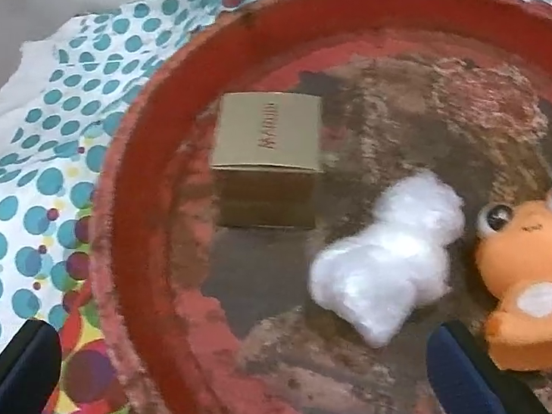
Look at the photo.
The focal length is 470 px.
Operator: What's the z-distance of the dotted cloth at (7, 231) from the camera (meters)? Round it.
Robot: The distance between the lens and the dotted cloth at (7, 231) is 0.36 meters.
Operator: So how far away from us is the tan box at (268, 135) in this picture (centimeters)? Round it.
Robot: The depth of the tan box at (268, 135) is 19 centimeters.
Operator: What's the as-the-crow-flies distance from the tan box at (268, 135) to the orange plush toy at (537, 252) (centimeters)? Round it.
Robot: The straight-line distance between the tan box at (268, 135) and the orange plush toy at (537, 252) is 12 centimeters.
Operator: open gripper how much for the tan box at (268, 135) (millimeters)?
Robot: Width-wise, the tan box at (268, 135) comes in at 43 millimeters.
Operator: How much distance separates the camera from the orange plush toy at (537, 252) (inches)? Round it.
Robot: The distance from the camera to the orange plush toy at (537, 252) is 6 inches.
